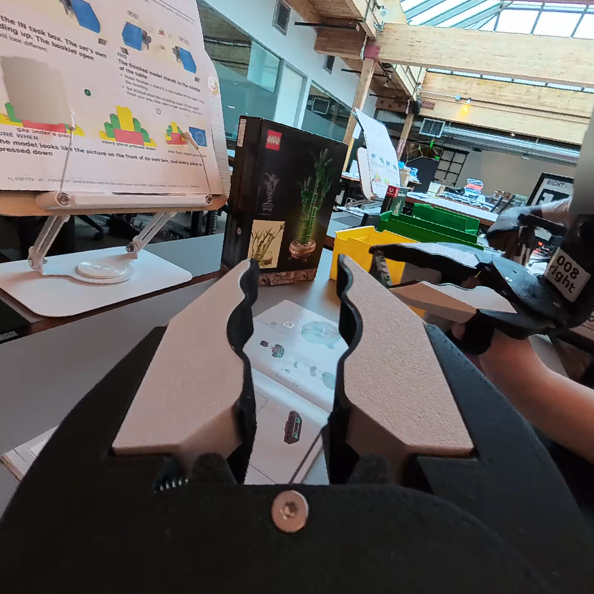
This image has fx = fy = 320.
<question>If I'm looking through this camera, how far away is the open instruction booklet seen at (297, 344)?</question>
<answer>429 mm</answer>
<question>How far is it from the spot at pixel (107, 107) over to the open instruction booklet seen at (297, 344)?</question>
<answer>353 mm</answer>
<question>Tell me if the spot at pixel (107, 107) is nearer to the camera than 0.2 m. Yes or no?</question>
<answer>no</answer>
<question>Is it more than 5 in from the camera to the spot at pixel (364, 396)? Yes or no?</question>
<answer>no</answer>
